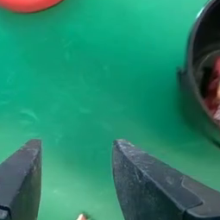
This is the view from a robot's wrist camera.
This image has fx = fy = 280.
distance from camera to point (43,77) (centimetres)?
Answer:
About 33.3 cm
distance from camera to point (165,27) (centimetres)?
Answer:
About 34.3 cm
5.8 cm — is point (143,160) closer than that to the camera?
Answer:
No
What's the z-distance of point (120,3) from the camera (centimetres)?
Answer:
About 34.8 cm
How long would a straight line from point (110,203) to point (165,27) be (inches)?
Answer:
About 8.3 in
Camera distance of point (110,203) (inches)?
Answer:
About 12.4 in
